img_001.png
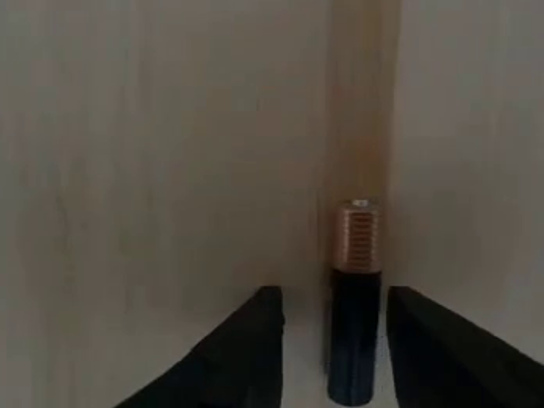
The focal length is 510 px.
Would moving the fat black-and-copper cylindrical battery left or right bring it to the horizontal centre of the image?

left

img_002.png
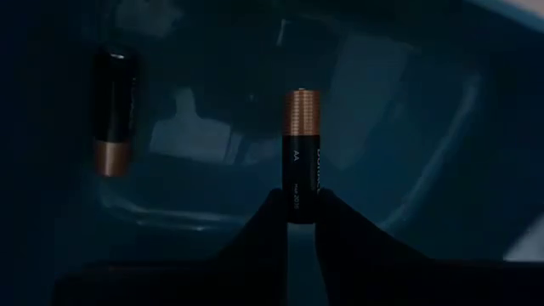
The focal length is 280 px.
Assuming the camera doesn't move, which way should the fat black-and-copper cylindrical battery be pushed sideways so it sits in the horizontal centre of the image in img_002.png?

right

